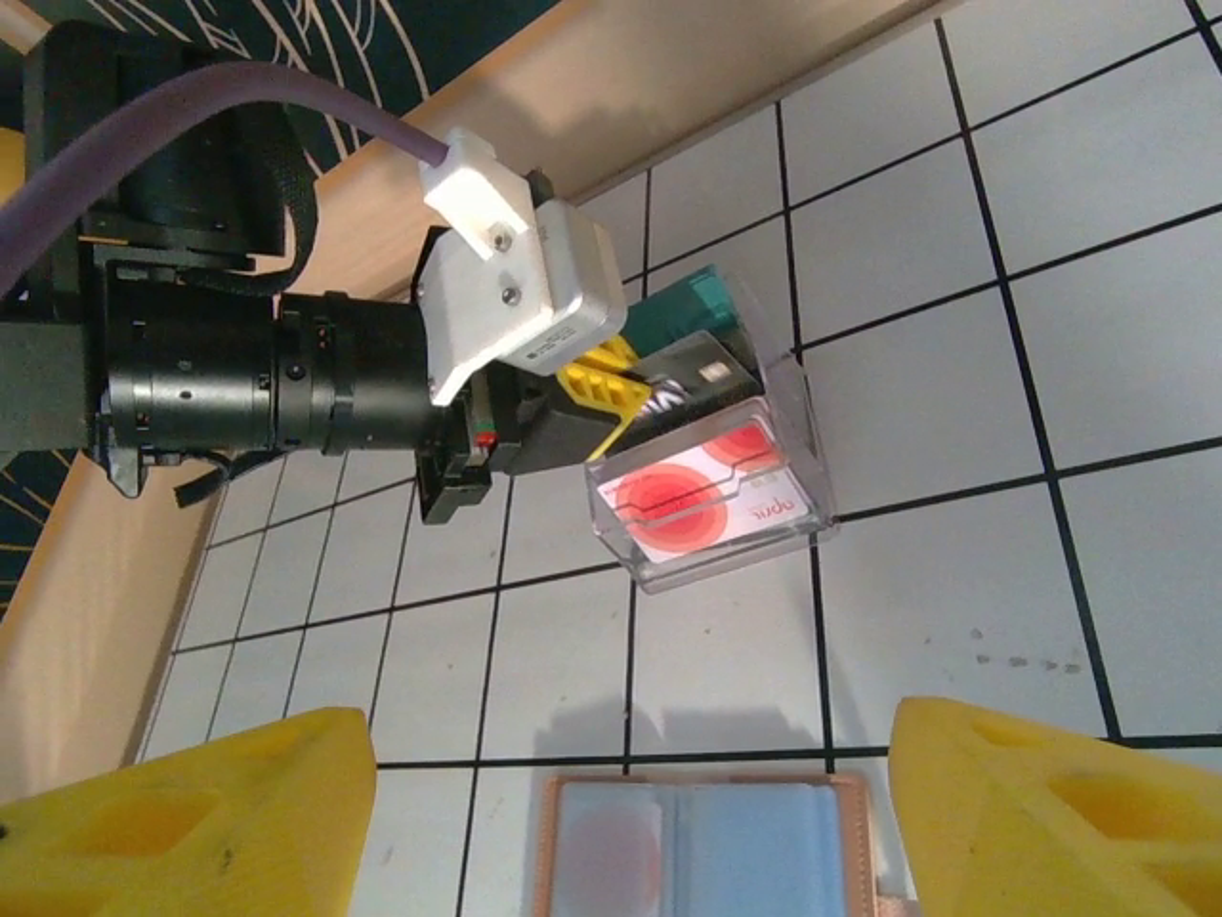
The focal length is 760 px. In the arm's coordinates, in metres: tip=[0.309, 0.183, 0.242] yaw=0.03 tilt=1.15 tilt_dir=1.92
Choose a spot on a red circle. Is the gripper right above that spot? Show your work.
Red circle: pixel (663, 491)
Spot straight below the gripper: (1033, 875)
Gap right in the picture ≈ -0.102 m
Gap up in the picture ≈ 0.162 m
Picture right, in the arm's axes = (cos(yaw), sin(yaw)) = (cos(0.03), sin(0.03)) = (1.000, 0.030)
Picture up, in the arm's axes = (-sin(yaw), cos(yaw)) = (-0.030, 1.000)
Move = gap right * picture right + gap up * picture up = -0.102 * (1.000, 0.030) + 0.162 * (-0.030, 1.000) = (-0.107, 0.159) m
Target = tip + move = (0.309, 0.183) + (-0.107, 0.159) = (0.202, 0.342) m
Distance to move = sqrt((-0.107)^2 + 0.159^2) = 0.192 m
Lined up (within 0.02 m)? 0.192 >= 0.02, so no
